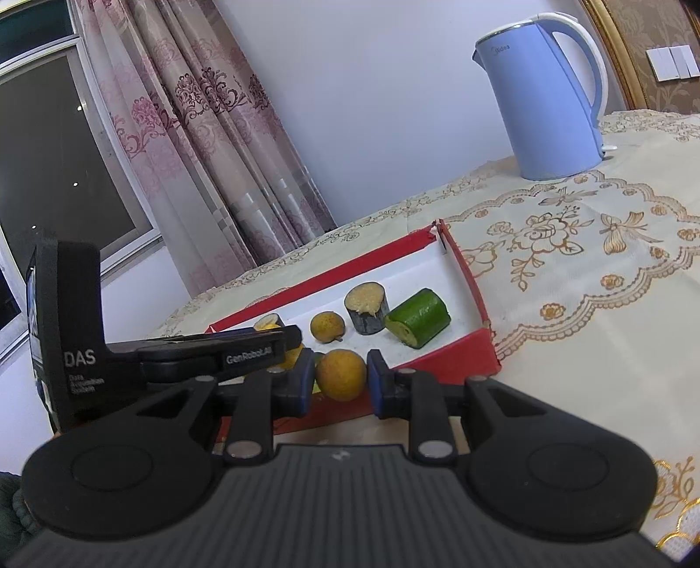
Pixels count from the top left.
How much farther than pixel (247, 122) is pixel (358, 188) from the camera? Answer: 0.209m.
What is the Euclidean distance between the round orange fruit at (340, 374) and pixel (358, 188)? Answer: Around 1.246m.
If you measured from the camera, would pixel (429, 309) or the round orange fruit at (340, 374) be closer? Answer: Should be the round orange fruit at (340, 374).
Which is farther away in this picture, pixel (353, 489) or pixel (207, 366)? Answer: Pixel (207, 366), it's more distant.
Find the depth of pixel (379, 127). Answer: 1.113m.
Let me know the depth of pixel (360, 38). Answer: It's about 0.935m away.
